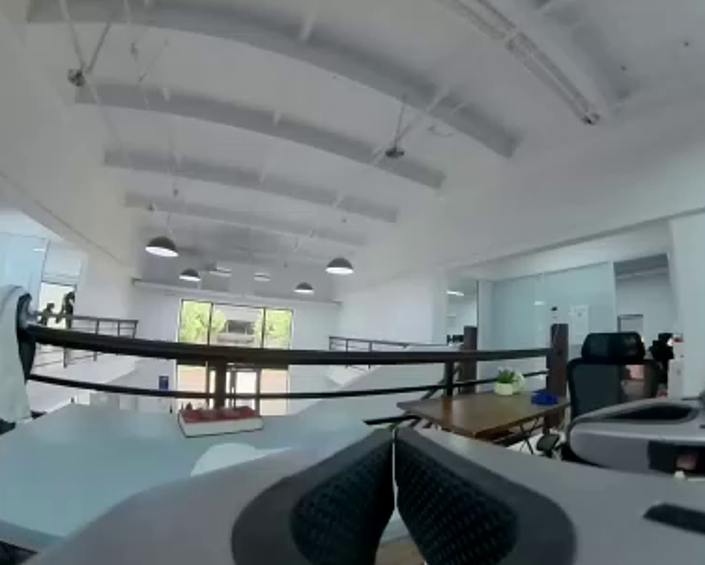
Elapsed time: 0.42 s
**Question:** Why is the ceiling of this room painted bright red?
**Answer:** The ceiling is white, not red.

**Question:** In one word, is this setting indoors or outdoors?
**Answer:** Indoors

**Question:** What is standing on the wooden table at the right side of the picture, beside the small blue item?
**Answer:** It is a small green plant in a white pot.

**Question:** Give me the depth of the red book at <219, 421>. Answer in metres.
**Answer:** 0.90 m

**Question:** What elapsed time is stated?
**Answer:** 0.42 s

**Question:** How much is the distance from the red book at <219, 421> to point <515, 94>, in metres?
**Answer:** 3.98 m

